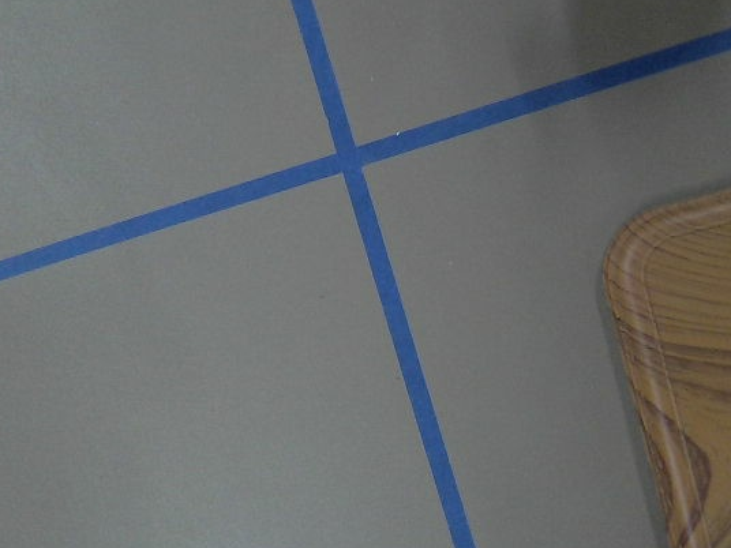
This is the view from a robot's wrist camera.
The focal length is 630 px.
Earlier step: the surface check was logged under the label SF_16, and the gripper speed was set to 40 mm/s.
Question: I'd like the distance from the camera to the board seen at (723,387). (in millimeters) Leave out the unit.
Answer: 287

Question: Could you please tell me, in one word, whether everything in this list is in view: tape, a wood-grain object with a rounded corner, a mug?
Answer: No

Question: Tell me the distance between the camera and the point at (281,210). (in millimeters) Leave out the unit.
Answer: 320

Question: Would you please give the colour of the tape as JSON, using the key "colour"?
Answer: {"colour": "blue"}

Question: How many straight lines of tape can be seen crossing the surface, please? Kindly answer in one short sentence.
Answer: There are two lines of tape.

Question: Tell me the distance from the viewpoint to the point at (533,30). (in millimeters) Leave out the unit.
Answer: 304

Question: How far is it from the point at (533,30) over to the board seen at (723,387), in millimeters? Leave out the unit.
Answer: 190

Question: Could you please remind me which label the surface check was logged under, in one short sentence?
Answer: The surface check was logged under SF_16.

